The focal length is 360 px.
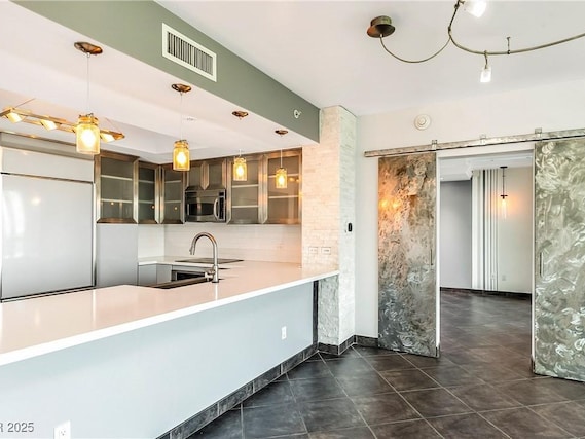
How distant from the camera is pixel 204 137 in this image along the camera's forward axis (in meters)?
3.97

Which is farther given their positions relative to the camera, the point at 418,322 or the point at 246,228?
the point at 246,228

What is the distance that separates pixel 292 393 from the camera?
2.96m

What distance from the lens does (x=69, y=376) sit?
5.92 feet

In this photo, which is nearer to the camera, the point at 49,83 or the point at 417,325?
the point at 49,83

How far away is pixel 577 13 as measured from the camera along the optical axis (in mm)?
2111

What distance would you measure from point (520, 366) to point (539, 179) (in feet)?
5.98

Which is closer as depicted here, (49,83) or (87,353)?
(87,353)

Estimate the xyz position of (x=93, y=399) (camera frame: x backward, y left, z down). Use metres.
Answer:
(-1.89, 1.03, 0.93)

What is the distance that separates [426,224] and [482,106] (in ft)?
4.26

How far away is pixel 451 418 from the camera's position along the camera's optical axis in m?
2.54

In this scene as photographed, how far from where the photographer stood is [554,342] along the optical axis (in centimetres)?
317

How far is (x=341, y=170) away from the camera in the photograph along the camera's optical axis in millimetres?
3881

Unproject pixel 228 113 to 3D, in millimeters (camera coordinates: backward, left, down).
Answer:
(-2864, 502, -838)

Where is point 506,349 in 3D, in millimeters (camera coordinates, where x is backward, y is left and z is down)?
(-3949, -2396, 1450)

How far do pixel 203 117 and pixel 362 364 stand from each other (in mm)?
2753

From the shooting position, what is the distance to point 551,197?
10.4 feet

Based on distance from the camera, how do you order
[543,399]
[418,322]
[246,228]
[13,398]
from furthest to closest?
[246,228], [418,322], [543,399], [13,398]

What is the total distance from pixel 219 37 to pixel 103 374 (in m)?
2.15

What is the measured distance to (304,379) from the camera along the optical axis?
3225mm

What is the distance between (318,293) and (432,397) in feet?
4.92

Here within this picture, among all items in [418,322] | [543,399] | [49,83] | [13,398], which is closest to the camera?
[13,398]

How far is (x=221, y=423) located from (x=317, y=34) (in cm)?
272
